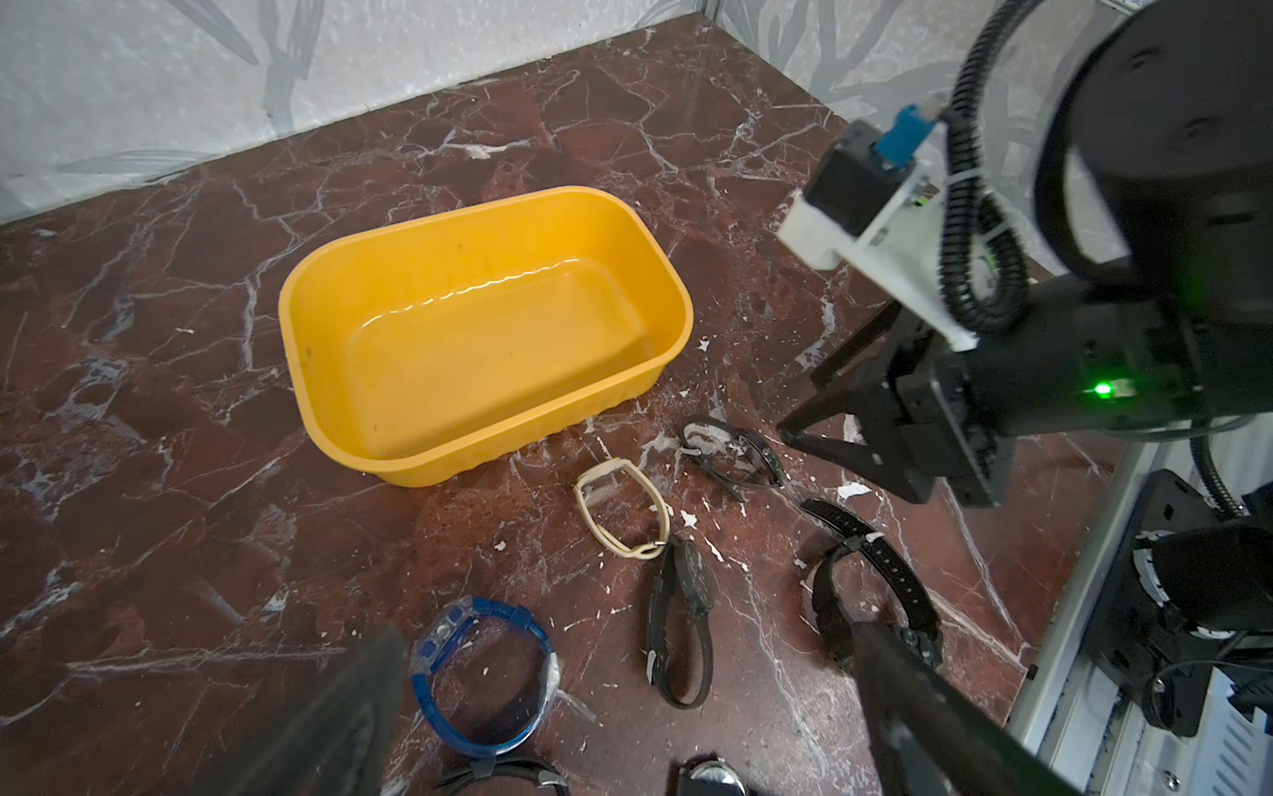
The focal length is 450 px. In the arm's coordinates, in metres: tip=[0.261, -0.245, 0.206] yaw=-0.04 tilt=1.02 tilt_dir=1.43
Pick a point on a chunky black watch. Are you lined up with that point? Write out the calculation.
Chunky black watch: pixel (683, 573)
Spot straight below the gripper: (580, 670)
Gap right in the image ≈ 0.055 m
Gap up in the image ≈ 0.044 m
Image right, in the arm's axes = (cos(yaw), sin(yaw)) = (cos(-0.04), sin(-0.04)) = (0.999, -0.040)
Image up, in the arm's axes = (-sin(yaw), cos(yaw)) = (0.040, 0.999)
Move = gap right × image right + gap up × image up = 0.055 × (0.999, -0.040) + 0.044 × (0.040, 0.999) = (0.057, 0.042) m
Target = tip + move = (0.261, -0.245) + (0.057, 0.042) = (0.318, -0.203) m
Length of the move = √(0.057² + 0.042²) = 0.071 m
Lined up (within 0.02 m)? 0.071 ≥ 0.02, so no
